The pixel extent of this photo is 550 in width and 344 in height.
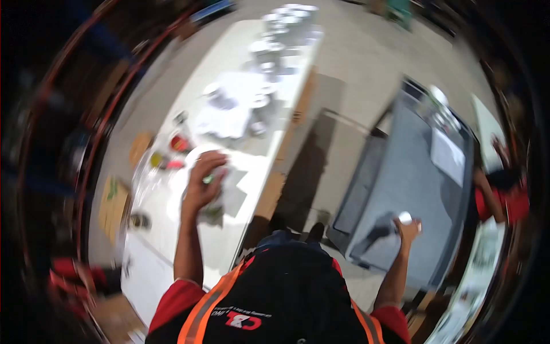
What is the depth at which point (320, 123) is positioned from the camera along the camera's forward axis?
61.06 inches

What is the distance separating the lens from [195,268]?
36.1 cm

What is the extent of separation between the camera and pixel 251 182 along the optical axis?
0.754m

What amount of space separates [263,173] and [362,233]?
488 mm

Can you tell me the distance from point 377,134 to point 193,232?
140.1 centimetres

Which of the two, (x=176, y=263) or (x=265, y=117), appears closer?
(x=176, y=263)

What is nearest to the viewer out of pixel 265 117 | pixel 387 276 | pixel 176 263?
pixel 176 263

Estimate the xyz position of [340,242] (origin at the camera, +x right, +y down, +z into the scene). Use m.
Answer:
(0.342, 0.351, 0.776)

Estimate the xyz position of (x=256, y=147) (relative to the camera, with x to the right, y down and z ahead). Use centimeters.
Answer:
(-6.4, -10.8, 77.2)

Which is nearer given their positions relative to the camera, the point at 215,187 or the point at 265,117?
the point at 215,187

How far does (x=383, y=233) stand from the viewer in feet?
1.984

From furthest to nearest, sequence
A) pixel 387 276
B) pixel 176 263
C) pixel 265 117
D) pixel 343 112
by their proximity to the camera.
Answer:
pixel 343 112 > pixel 265 117 > pixel 387 276 > pixel 176 263

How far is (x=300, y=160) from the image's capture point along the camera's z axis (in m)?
1.549

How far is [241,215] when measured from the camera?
72.9cm

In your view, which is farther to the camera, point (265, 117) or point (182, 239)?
point (265, 117)

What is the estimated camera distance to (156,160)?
0.811 m

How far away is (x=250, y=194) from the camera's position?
0.751 meters

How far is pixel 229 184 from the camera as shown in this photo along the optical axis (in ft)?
2.502

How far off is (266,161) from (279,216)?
0.908 metres

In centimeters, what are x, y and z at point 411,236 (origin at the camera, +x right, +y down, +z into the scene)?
(50.8, 23.6, 45.4)

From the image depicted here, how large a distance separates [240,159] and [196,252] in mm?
473

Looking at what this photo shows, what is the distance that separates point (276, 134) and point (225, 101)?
274 mm

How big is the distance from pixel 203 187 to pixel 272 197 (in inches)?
29.08
